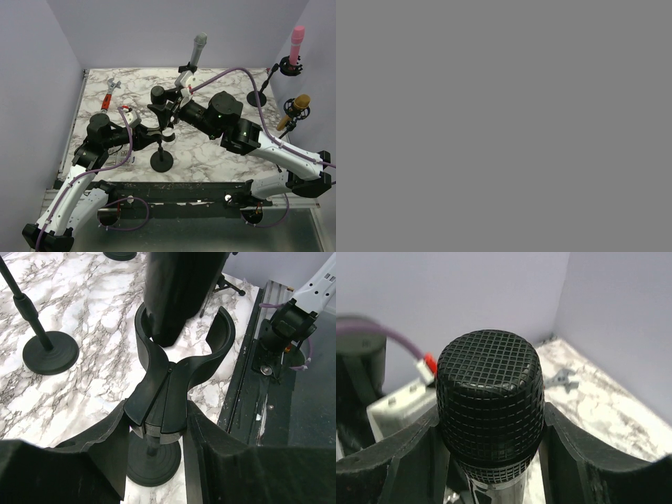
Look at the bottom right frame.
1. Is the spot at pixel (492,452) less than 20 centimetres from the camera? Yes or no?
Yes
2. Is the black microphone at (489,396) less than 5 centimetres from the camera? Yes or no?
No
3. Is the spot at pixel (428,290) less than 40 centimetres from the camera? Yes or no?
No
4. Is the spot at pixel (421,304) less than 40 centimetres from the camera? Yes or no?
No
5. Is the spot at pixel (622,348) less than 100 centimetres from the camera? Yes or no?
Yes
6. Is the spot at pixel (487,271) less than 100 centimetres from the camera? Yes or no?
Yes
